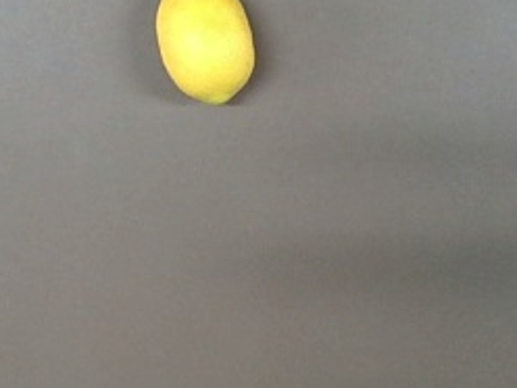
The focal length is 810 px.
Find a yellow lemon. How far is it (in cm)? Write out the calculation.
Position in the image: (205, 34)
Edges: (159, 37), (251, 37)
Size in the image = 251 - 159 = 92 px
True size: about 6.0 cm
Distance = focal length * true size / size in the image = 810 * 6.0 / 92 = 52.8 cm
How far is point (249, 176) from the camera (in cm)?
59.4
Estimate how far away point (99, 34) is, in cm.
58.3
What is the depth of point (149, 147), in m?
0.593
